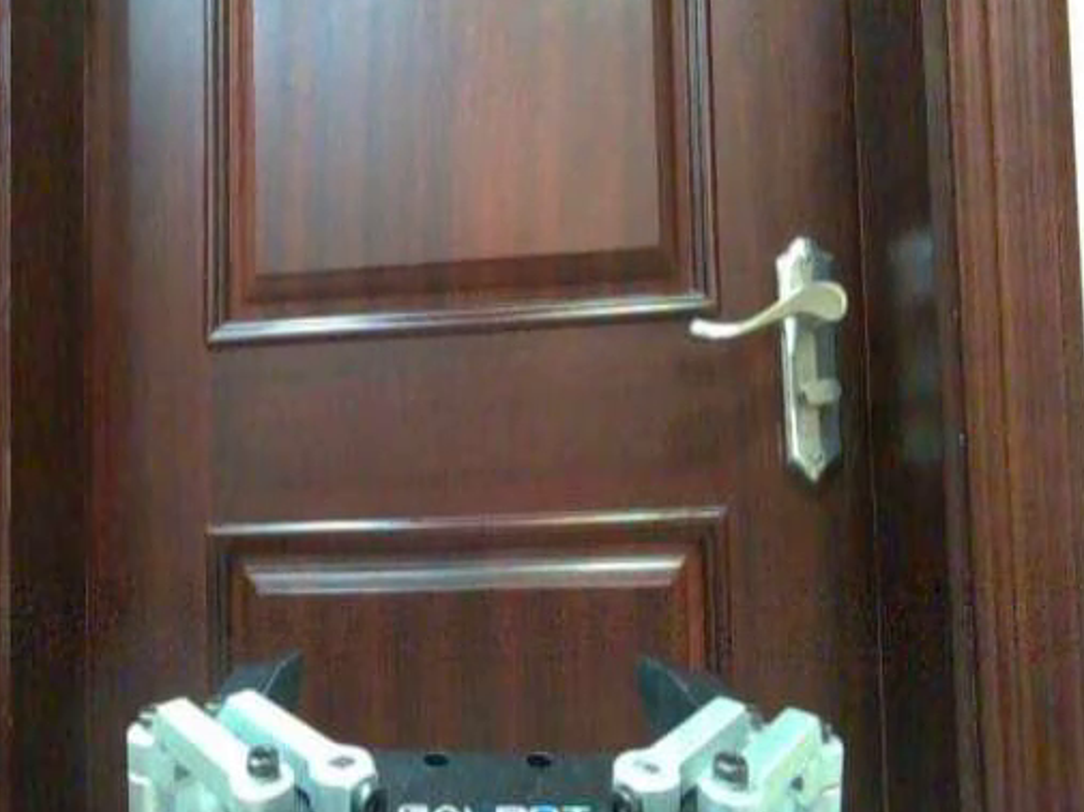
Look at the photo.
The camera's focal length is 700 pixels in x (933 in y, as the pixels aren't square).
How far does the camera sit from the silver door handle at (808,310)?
0.541 m
